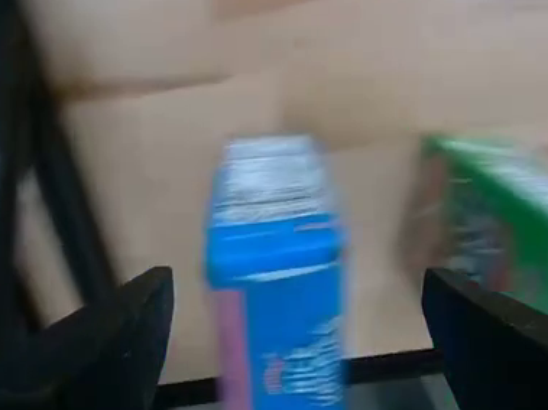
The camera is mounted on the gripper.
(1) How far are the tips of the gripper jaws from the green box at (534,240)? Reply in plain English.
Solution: Approximately 8.8 centimetres.
